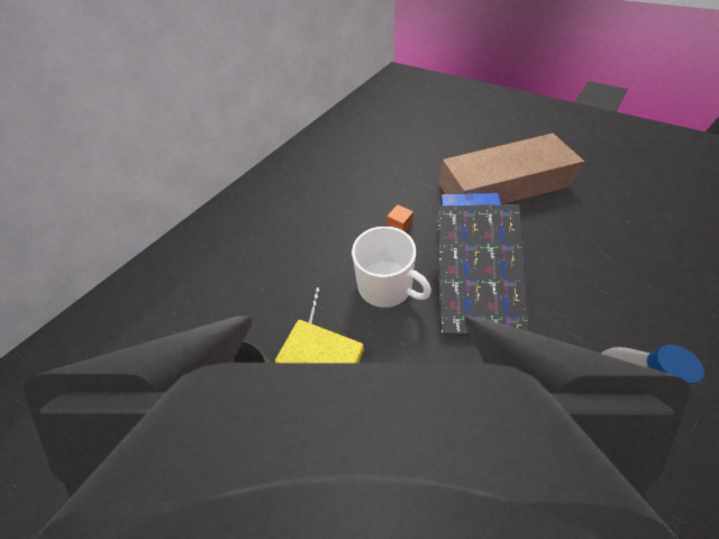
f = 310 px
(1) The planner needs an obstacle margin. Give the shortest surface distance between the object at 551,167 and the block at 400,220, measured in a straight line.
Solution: 8.9 cm.
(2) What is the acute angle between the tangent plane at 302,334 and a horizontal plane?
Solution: 0°.
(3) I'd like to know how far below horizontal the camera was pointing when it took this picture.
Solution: 55°.
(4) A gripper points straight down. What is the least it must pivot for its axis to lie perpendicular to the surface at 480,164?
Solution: 0°.
